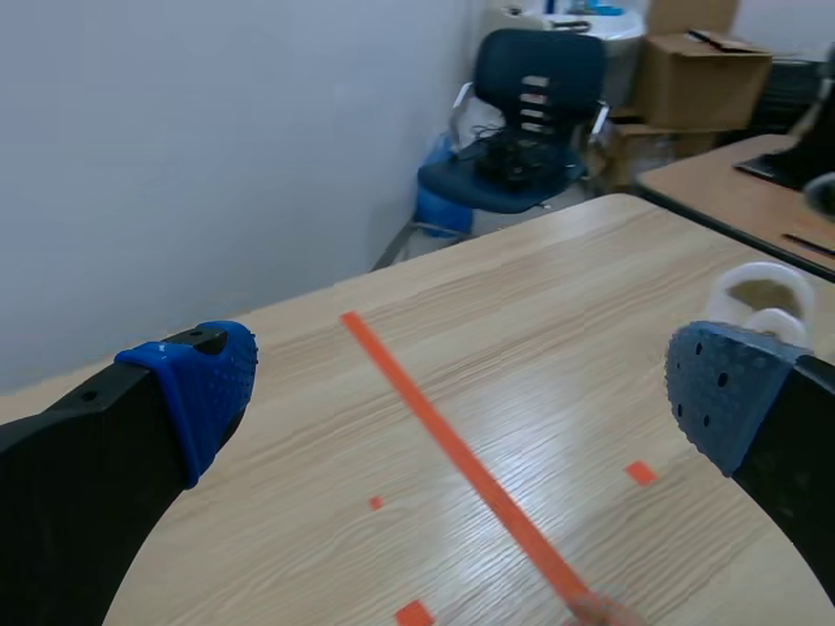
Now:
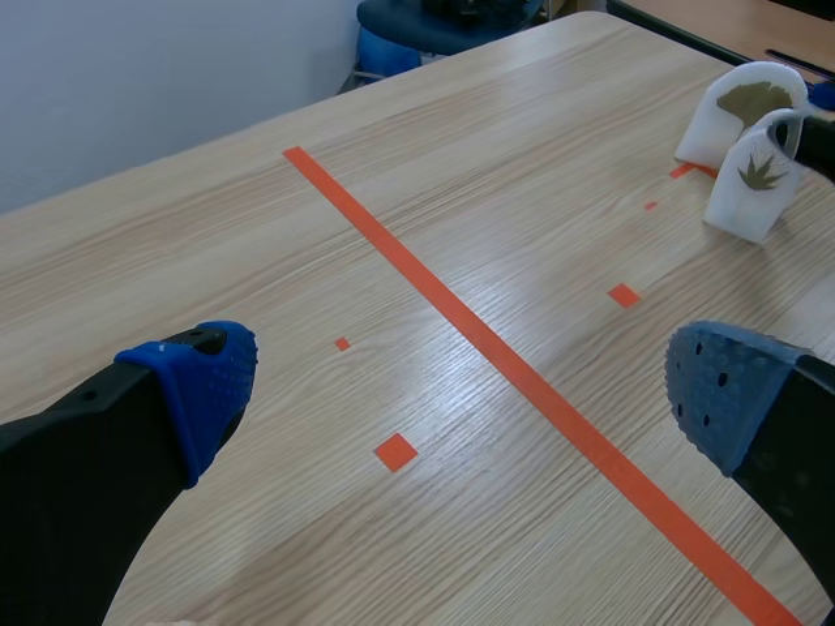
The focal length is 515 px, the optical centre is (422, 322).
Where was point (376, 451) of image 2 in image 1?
[396, 616]
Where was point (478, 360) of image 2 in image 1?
[498, 530]
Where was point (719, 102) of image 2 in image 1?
[728, 291]
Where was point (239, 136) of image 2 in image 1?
[305, 299]
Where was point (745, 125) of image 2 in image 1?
[753, 309]
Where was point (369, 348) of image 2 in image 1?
[399, 510]
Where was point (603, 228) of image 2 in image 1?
[623, 403]
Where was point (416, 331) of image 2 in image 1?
[443, 496]
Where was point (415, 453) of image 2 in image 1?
[433, 620]
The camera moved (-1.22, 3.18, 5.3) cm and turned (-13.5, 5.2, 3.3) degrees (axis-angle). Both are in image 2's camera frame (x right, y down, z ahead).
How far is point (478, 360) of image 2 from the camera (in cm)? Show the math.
Match in image 1: (498, 530)
Lens distortion: small
Corrected for the turn = (498, 530) rotated by (13.5, -5.2, -3.3) degrees = (455, 395)
Shift in y = 395 - 360 = 35 px
Pixels from centre = 395 - 322 = 73 px
Depth = (focal length * move down - pixels from centre * move ahead) / shift = (515 * 3.18 - 73 * 5.3) / 35 = (1637.7 - 386.9) / 35 = 1250.8 / 35 = 35.7 cm
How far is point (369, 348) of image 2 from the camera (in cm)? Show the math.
Match in image 1: (399, 510)
Lens distortion: small
Corrected for the turn = (399, 510) rotated by (13.5, -5.2, -3.3) degrees = (361, 384)
Shift in y = 384 - 348 = 36 px
Pixels from centre = 384 - 322 = 62 px
Depth = (focal length * move down - pixels from centre * move ahead) / shift = (515 * 3.18 - 62 * 5.3) / 36 = (1637.7 - 328.6) / 36 = 1309.1 / 36 = 36.4 cm
